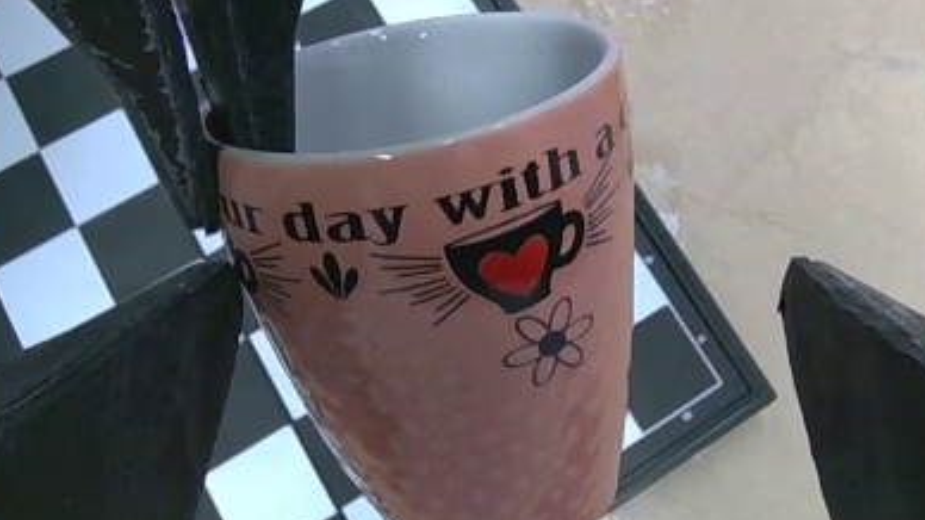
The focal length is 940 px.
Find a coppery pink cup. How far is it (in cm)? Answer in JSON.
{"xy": [435, 258], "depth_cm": 13.0}
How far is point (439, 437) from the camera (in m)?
0.15
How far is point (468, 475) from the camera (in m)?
0.15
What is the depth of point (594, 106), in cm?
13.6
